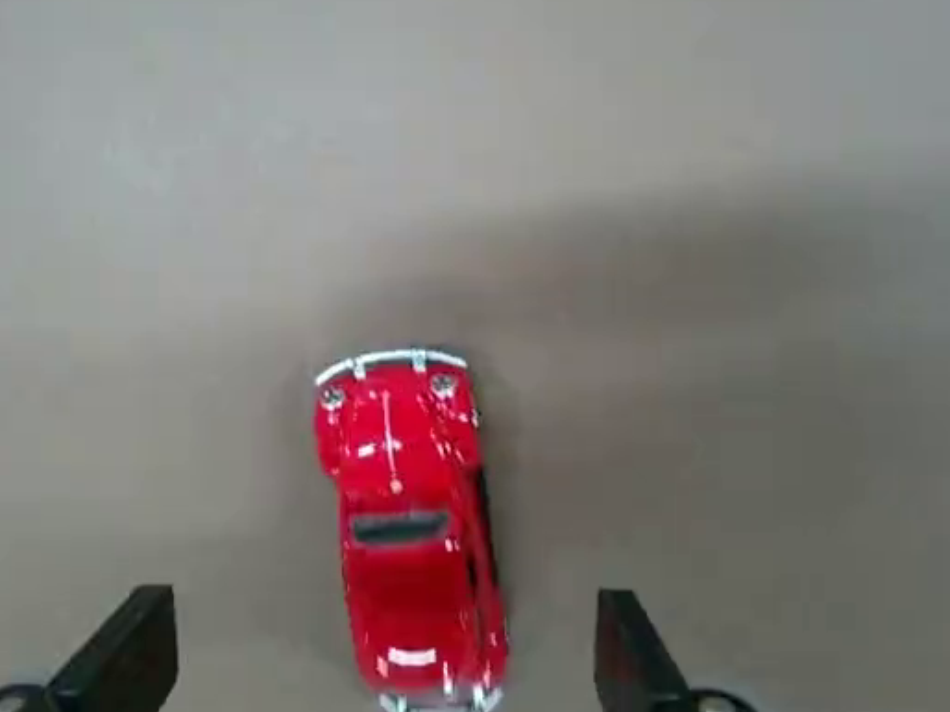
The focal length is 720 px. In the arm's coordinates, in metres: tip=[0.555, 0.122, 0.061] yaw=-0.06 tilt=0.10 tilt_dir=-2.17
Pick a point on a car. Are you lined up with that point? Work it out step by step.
Car: pixel (401, 535)
Spot straight below the gripper: (404, 538)
Gap right in the image ≈ 0.000 m
Gap up in the image ≈ 0.000 m
Image right, in the arm's axes = (cos(yaw), sin(yaw)) = (cos(-0.06), sin(-0.06)) = (0.998, -0.060)
Image up, in the arm's axes = (-sin(yaw), cos(yaw)) = (0.060, 0.998)
Move = gap right * image right + gap up * image up = 0.000 * (0.998, -0.060) + 0.000 * (0.060, 0.998) = (0.000, 0.000) m
Goal = tip + move = (0.555, 0.122) + (0.000, 0.000) = (0.555, 0.122) m
Distance to move = sqrt(0.000^2 + 0.000^2) = 0.000 m
Lined up (within 0.02 m)? 0.000 < 0.02, so yes
